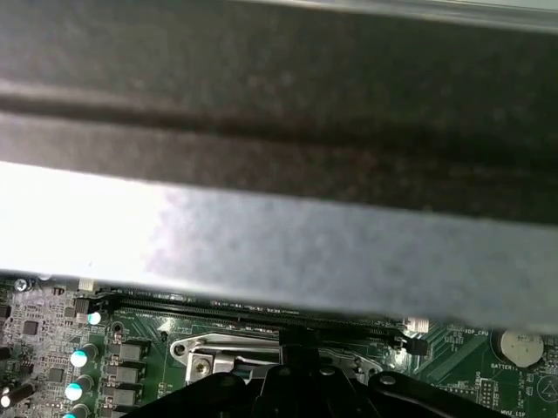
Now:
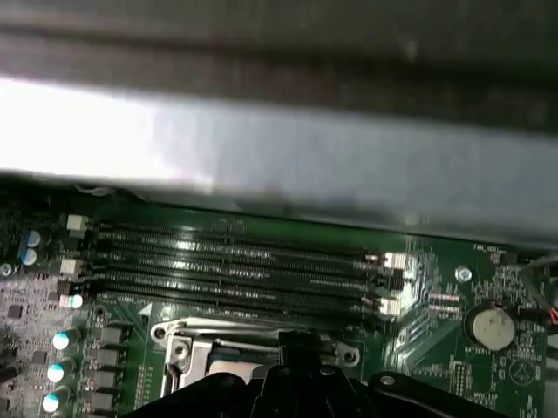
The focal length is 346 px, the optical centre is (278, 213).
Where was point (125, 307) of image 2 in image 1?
[143, 323]
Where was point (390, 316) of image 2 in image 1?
[417, 333]
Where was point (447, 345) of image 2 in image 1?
[473, 361]
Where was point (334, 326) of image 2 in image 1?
[357, 342]
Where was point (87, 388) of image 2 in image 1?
[106, 406]
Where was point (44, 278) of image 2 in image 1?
[59, 293]
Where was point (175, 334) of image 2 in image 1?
[196, 352]
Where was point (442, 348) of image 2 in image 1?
[468, 365]
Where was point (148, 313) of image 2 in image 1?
[167, 328]
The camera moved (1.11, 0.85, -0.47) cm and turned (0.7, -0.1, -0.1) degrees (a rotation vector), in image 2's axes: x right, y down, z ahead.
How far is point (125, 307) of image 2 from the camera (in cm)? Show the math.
In image 1: (143, 323)
Lens distortion: small
With the camera's turn undone = (143, 323) rotated by (-0.7, 0.1, 0.1) degrees = (143, 327)
Parallax in y = 327 - 307 = 20 px
Pixels from centre = 327 - 213 = 114 px
Depth = (focal length * move down - pixels from centre * move ahead) / parallax = (346 * 0.85 - 114 * (-0.47)) / 20 = (294.1 - (-53.58)) / 20 = 347.68 / 20 = 17.4 cm
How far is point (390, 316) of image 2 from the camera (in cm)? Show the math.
In image 1: (417, 333)
Lens distortion: small
With the camera's turn undone = (417, 333) rotated by (-0.7, 0.1, 0.1) degrees = (418, 338)
Parallax in x = 418 - 390 = 28 px
Pixels from centre = 418 - 278 = 140 px
Depth = (focal length * move right - pixels from centre * move ahead) / parallax = (346 * 1.11 - 140 * (-0.47)) / 28 = (384.06 - (-65.8)) / 28 = 449.86 / 28 = 16.1 cm
